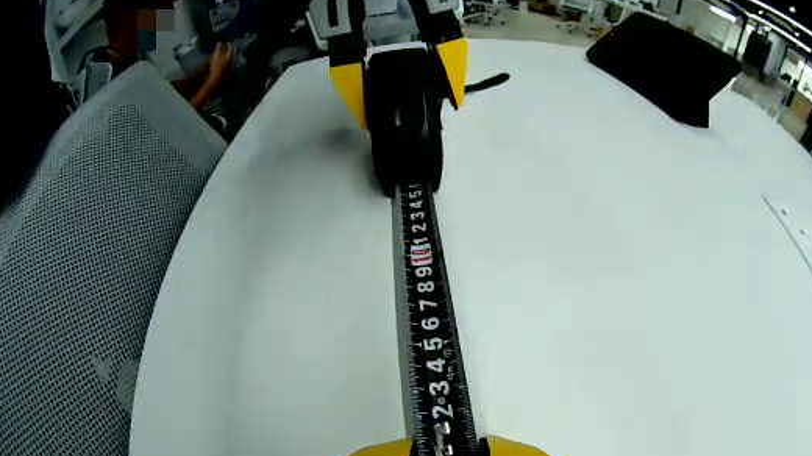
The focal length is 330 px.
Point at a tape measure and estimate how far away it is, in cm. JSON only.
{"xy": [444, 434], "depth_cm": 11.7}
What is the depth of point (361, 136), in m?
0.262
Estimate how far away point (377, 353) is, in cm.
15.1
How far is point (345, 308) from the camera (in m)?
0.166
